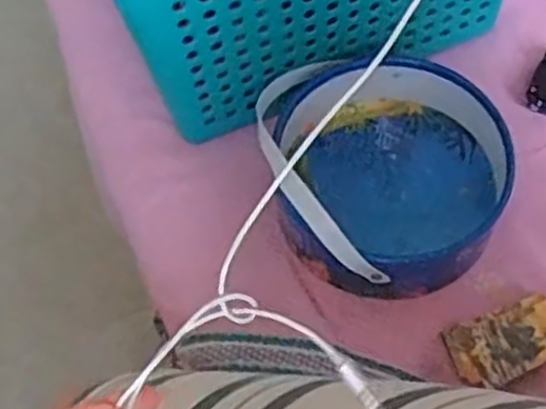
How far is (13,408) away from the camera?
1189 mm

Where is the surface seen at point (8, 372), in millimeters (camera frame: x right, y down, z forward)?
(-373, 243, 1210)

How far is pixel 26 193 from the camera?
1.269 m

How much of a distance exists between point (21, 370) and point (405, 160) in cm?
78.7

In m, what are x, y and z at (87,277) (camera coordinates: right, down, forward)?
(-0.278, 0.112, 1.276)

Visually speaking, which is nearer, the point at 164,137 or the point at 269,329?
the point at 269,329

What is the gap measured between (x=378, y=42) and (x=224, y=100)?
0.433ft

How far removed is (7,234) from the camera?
4.117 feet

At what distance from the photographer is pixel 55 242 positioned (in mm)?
1273

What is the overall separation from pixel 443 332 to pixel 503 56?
268mm

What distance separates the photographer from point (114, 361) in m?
1.265

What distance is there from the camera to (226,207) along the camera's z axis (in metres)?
0.636

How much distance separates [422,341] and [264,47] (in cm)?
24.8

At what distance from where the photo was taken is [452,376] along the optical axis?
56.5cm

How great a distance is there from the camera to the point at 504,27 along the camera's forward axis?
692 millimetres

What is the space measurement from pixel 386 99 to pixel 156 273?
23.5 cm

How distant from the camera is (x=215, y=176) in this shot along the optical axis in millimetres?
652

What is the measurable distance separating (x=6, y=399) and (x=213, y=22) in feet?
2.693

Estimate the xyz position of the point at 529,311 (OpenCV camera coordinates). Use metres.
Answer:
(0.189, 0.079, 0.567)
